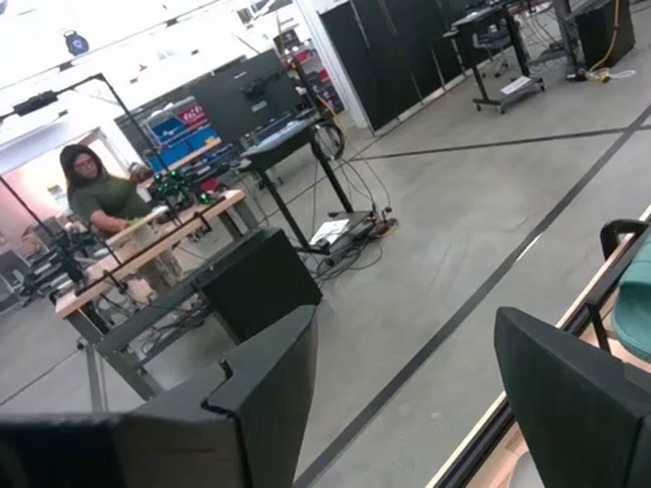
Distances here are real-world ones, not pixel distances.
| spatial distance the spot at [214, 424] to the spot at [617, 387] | 5.8 cm |
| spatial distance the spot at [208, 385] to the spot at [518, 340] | 6.2 cm |
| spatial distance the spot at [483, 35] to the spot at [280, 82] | 219.4 cm |
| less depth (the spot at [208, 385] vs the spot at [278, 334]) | the spot at [208, 385] |
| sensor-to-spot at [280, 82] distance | 261.2 cm |
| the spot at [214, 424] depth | 5.5 cm |
